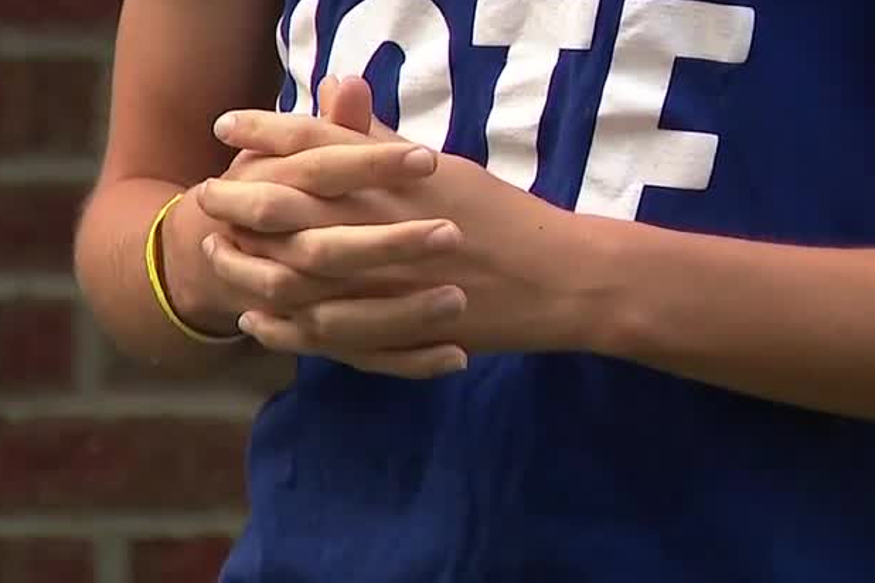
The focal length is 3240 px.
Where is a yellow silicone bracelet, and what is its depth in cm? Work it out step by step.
Position in the image: (159, 280)
Edge pixels: (152, 218), (198, 343)
Apparent size = sqrt((198 - 152)^2 + (343 - 218)^2) = 133 px
Physical size: about 5.5 cm
Depth = focal length * physical size / apparent size = 3240 * 5.5 / 133 = 134.0 cm
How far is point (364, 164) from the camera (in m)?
1.123
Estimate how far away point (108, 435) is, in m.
1.944
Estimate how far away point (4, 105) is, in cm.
193.7
